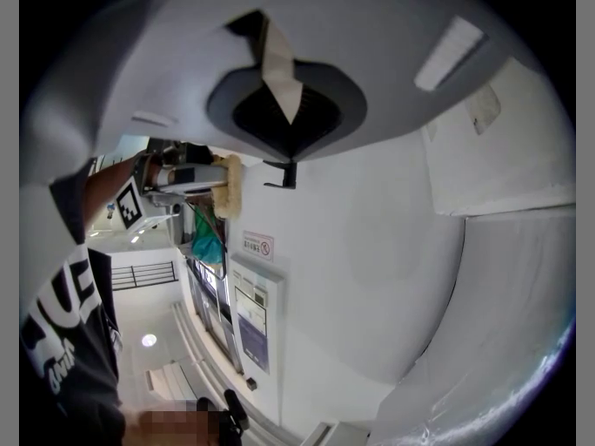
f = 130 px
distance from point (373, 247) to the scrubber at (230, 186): 373 millimetres
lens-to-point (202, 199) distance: 617 millimetres
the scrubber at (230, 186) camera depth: 153 millimetres
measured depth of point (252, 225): 669 millimetres
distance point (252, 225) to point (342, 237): 462 millimetres
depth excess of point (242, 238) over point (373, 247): 395 millimetres
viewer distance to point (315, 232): 454 millimetres
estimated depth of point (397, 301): 289 millimetres
